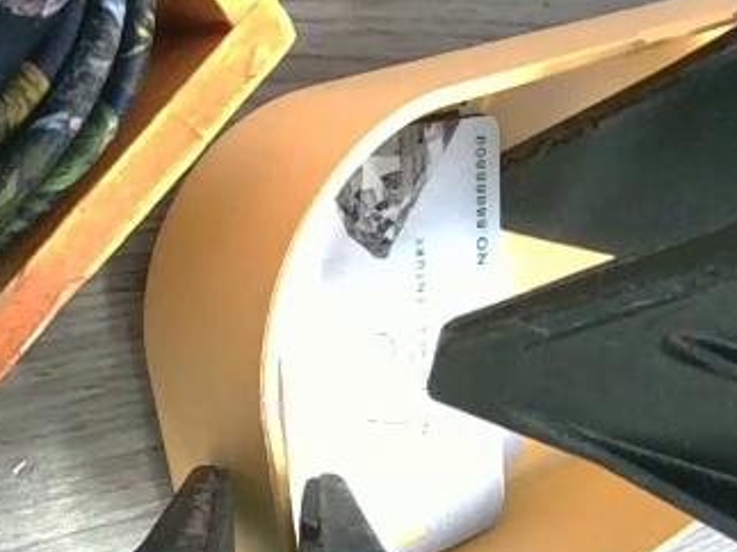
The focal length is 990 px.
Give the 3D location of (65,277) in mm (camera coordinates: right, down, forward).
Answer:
(-32, 0, 101)

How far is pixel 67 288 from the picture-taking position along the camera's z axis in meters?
0.10

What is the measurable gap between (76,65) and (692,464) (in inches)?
3.97

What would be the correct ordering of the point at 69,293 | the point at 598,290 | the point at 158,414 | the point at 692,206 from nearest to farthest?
1. the point at 69,293
2. the point at 598,290
3. the point at 158,414
4. the point at 692,206

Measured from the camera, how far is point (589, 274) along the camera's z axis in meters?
0.14

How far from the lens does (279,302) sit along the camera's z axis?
0.12 meters

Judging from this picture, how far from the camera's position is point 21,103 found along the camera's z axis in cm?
9.2

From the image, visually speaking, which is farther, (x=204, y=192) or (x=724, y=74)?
(x=724, y=74)

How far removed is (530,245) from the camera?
204mm

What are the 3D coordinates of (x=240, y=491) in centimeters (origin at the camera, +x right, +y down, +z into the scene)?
(-1.8, 3.1, 13.8)

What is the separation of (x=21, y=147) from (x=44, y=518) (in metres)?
0.09

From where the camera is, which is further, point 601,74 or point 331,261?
point 601,74

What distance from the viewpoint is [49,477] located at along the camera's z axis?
15.4cm

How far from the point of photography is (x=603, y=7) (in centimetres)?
22.6

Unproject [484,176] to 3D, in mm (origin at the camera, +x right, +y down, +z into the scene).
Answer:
(21, -18, 188)

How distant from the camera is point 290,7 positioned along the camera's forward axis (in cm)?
17.2

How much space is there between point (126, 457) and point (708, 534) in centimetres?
20.0

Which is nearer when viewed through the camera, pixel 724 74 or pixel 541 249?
pixel 724 74

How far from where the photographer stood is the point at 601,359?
13.7 cm

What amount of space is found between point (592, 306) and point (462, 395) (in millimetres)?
25

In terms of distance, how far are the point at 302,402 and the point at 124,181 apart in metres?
0.07

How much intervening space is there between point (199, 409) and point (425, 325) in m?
0.06

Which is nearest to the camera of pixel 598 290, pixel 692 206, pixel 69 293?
pixel 69 293
